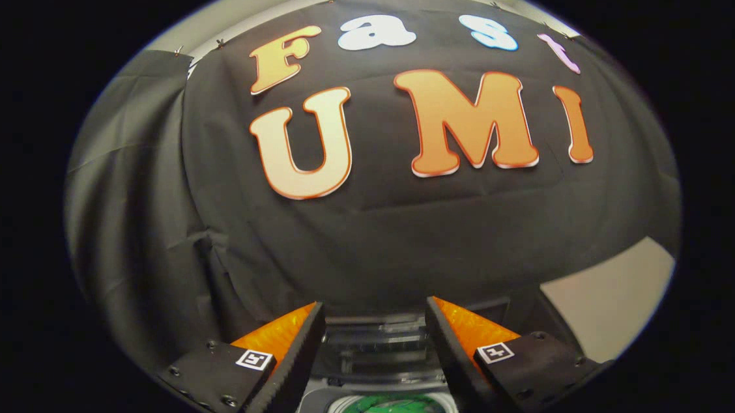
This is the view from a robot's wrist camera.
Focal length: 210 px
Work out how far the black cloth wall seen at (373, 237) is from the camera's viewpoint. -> about 21.7 inches
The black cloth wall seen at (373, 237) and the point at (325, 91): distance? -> about 18.5 inches
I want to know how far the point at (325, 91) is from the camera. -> about 19.2 inches
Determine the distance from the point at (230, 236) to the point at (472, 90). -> about 34.1 inches
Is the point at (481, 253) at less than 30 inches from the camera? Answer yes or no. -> yes
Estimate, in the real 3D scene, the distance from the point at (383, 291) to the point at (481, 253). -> about 12.2 inches
